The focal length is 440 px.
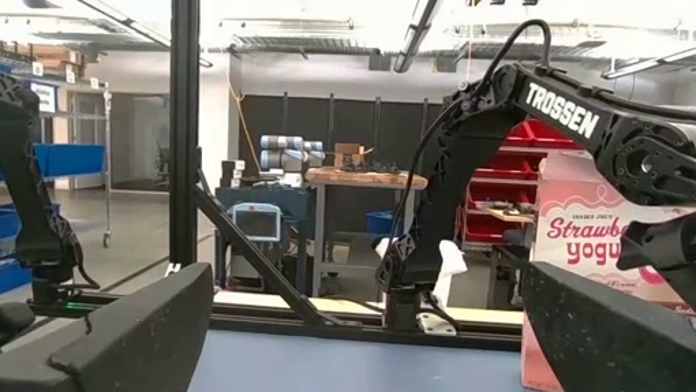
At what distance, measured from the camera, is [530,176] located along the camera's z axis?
11.592 feet

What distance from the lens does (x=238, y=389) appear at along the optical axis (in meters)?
0.510

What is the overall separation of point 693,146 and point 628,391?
0.865ft

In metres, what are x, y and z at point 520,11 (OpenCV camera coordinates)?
(1.470, -1.574, 3.855)

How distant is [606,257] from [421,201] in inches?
8.92

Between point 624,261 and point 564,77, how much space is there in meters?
0.166

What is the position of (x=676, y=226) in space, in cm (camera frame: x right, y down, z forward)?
(20.9, 1.9, 29.1)

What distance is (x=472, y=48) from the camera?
4365mm

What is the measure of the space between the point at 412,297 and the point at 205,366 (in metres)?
0.313

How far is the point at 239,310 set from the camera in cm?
71.8

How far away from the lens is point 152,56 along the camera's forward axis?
442.4 cm

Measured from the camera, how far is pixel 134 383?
6.9cm

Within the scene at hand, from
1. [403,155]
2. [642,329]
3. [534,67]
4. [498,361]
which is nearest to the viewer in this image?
[642,329]

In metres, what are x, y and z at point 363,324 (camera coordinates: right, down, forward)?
(0.024, 0.205, 0.703)

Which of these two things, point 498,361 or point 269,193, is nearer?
point 498,361

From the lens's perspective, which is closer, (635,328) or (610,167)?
(635,328)

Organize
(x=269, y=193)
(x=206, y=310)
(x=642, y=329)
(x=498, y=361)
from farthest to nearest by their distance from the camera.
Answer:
(x=269, y=193) → (x=498, y=361) → (x=206, y=310) → (x=642, y=329)

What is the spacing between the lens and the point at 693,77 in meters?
4.436

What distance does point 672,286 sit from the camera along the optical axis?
29.6 centimetres

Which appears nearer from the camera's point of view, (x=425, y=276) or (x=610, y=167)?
(x=610, y=167)

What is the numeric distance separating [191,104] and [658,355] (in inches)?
25.80

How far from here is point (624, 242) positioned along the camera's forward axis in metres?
0.319

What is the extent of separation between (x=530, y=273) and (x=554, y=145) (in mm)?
3823
